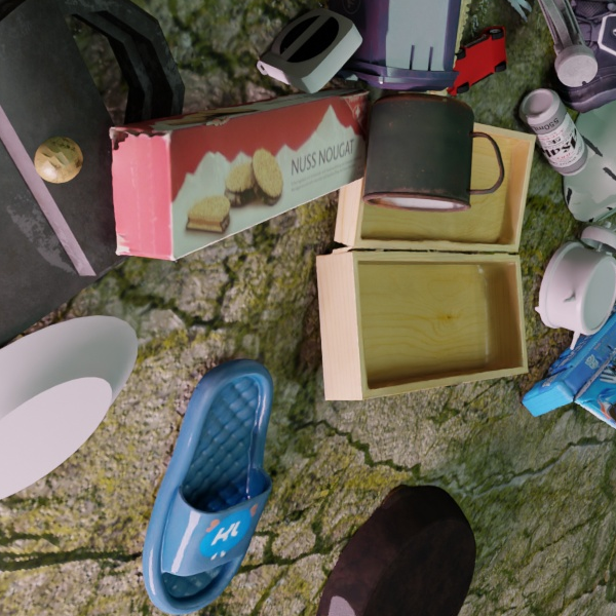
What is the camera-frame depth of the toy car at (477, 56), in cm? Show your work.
Edges: (503, 27), (449, 94)
Physical span across the line of sight ≈ 7.9 cm
Span in pixels = √((503 - 449)² + (94 - 27)²) = 86 px
Focal length ≈ 940 px
Depth = focal length × physical span / span in pixels = 940 × 7.9 / 86 = 86.3 cm
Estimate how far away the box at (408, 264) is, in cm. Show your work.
Edges: (474, 125), (474, 382)
Physical span across the line of sight ≈ 23.7 cm
Span in pixels = 382 - 125 = 257 px
Depth = focal length × physical span / span in pixels = 940 × 23.7 / 257 = 86.7 cm
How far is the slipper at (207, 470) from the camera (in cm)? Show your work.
Edges: (257, 361), (172, 613)
Physical span across the line of sight ≈ 21.3 cm
Span in pixels = √((257 - 172)² + (613 - 361)²) = 266 px
Depth = focal length × physical span / span in pixels = 940 × 21.3 / 266 = 75.3 cm
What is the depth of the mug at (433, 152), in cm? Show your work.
Edges: (366, 153), (502, 153)
Physical span across the line of sight ≈ 10.6 cm
Span in pixels = 502 - 366 = 136 px
Depth = focal length × physical span / span in pixels = 940 × 10.6 / 136 = 73.3 cm
